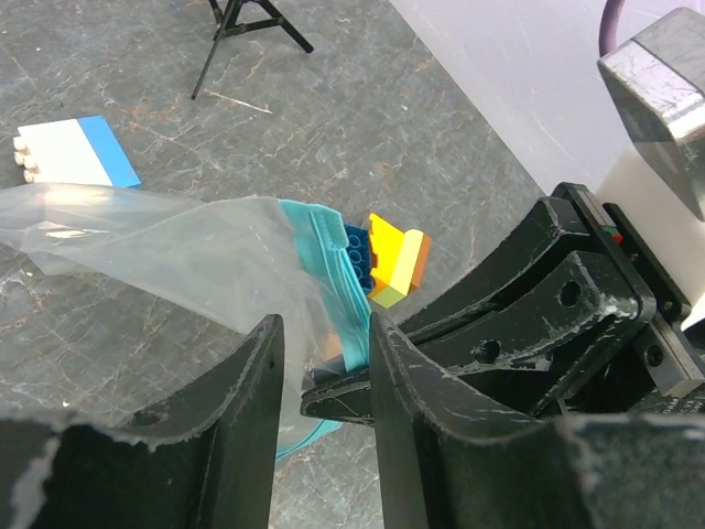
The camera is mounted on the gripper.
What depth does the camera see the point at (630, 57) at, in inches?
Roughly 5.0 inches.
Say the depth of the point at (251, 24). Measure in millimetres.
Roughly 504 millimetres.
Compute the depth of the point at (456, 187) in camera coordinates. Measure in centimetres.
Roughly 58.9 centimetres.
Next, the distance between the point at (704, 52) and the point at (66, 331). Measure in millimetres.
Roughly 338 millimetres.
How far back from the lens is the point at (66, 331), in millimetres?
Roughly 299 millimetres.
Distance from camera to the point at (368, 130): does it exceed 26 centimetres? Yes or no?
Yes.
